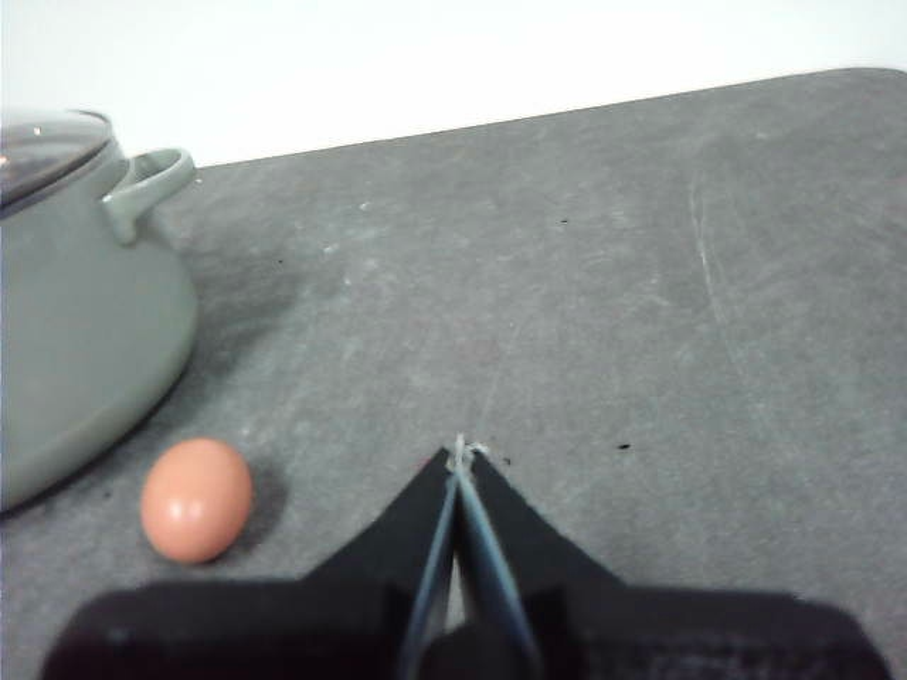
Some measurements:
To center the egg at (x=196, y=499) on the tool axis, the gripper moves 4.2in to the left and 3.1in down.
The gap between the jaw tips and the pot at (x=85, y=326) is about 9.5in.
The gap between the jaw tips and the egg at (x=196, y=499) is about 6.5in.
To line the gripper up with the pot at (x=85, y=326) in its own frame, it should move 6.9in to the left and 1.2in down.
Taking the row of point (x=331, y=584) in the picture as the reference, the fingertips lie above it.
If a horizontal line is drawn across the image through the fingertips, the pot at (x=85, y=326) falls above it.
